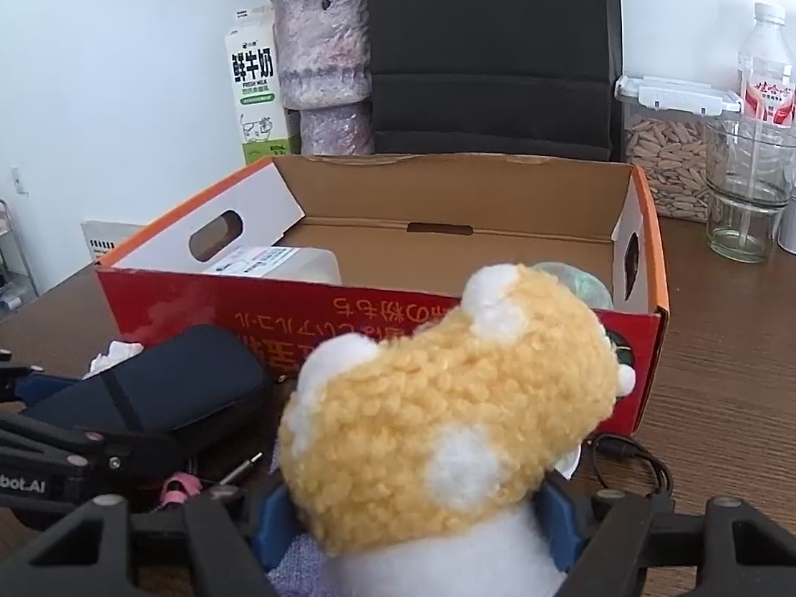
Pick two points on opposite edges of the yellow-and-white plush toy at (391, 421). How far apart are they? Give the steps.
Physical size ≈ 5.6 cm
Edges: (297, 386), (542, 477)
Apparent size = √((542 - 297)² + (477 - 386)²) = 261 px
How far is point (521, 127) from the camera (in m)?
0.482
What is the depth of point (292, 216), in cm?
47.9
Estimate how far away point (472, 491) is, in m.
0.101
